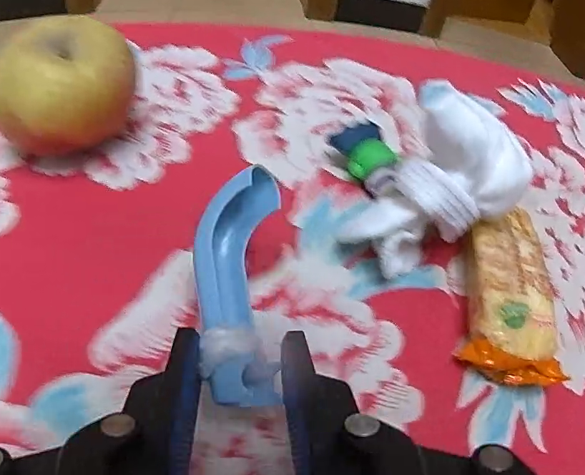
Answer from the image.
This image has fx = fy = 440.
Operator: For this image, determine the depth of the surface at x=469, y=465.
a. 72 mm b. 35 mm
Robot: a
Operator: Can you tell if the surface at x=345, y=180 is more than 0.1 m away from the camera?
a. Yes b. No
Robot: a
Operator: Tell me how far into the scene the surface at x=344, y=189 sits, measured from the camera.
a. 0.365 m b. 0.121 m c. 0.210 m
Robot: c
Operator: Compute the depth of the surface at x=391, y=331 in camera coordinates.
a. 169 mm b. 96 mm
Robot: a
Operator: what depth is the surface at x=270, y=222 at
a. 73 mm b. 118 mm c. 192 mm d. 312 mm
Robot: c
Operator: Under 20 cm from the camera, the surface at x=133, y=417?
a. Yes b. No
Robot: a
